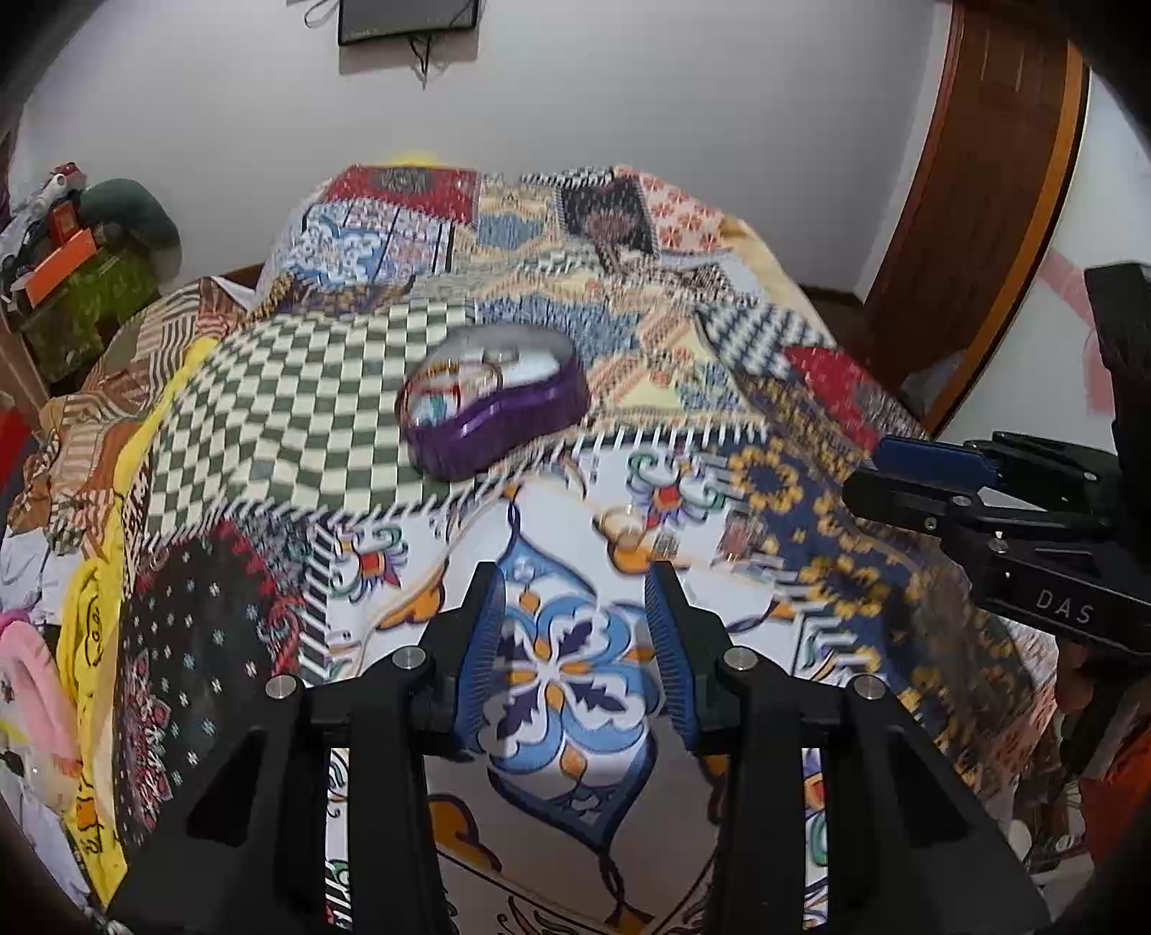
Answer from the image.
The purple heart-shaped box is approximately 9.7 centimeters in width.
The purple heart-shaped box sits 20.6 centimeters from the camera.
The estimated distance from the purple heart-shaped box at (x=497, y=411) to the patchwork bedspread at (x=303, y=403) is 14.1 centimeters.
